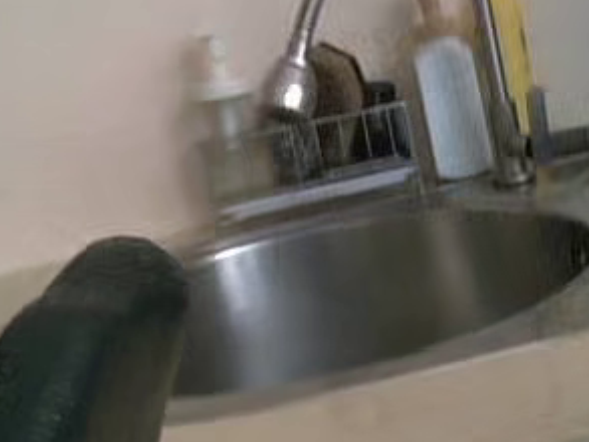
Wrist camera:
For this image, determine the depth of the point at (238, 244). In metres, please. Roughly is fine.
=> 0.72
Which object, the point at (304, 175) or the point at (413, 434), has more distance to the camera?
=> point at (304, 175)
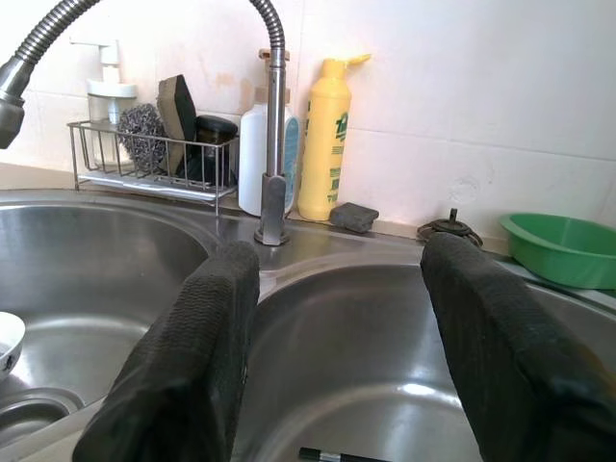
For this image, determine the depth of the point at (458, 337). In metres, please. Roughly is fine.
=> 0.08
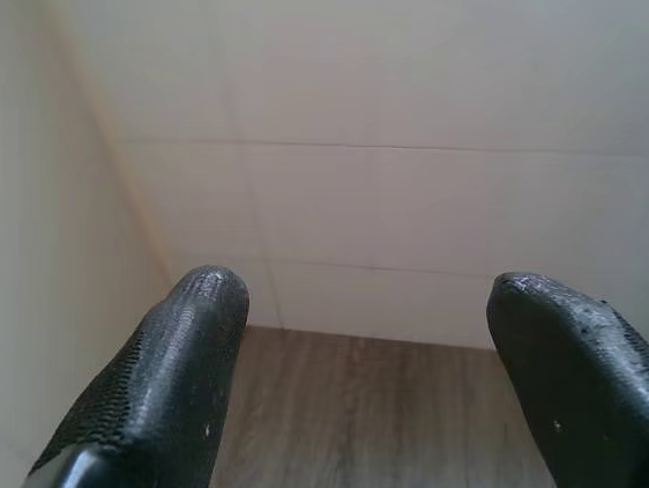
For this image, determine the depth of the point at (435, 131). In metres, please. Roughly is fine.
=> 0.59
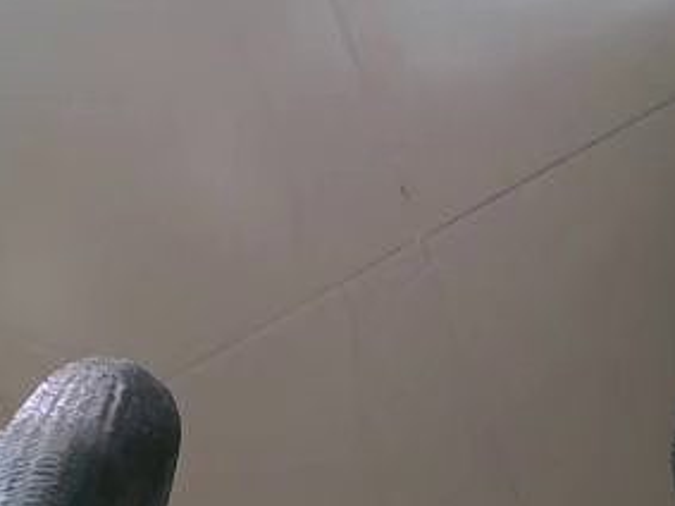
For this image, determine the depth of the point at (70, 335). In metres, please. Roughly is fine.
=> 0.41
